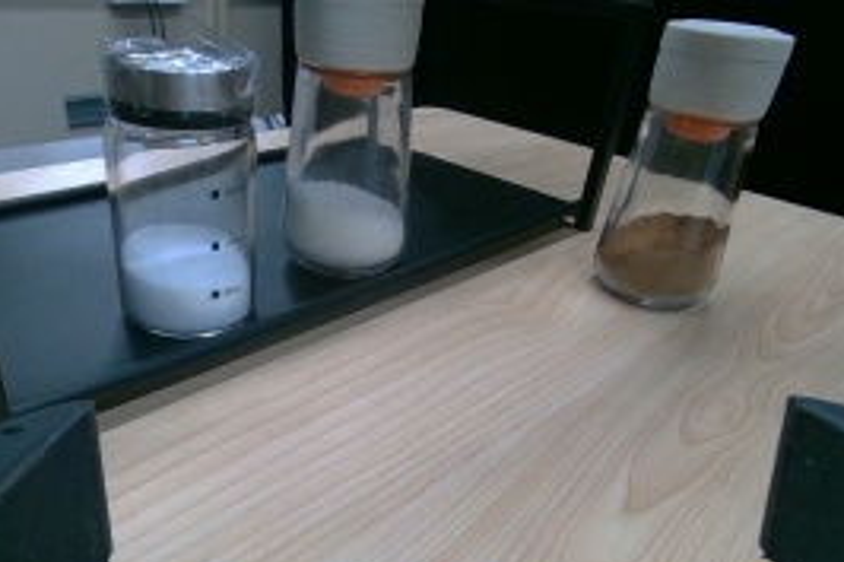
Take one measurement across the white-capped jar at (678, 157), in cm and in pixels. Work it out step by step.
True size ≈ 5.4 cm
Endpoints: (637, 144), (739, 177)
Size in pixels = √((739 − 637)² + (177 − 144)²) = 107 px
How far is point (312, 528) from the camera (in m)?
0.223
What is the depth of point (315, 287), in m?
0.363
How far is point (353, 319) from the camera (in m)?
0.344
